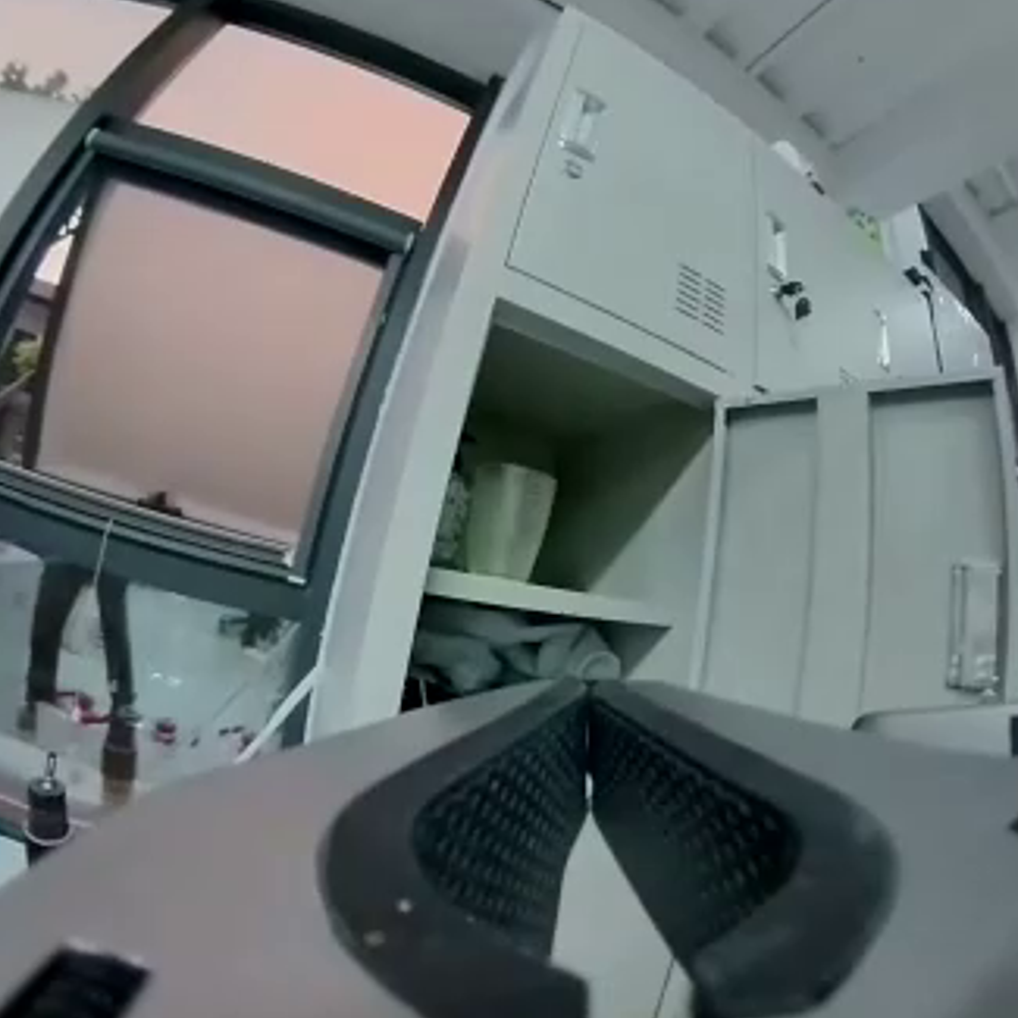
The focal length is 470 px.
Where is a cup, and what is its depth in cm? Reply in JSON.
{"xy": [505, 518], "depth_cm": 41.4}
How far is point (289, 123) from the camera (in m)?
1.02
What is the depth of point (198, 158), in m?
0.80
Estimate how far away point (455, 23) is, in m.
1.07
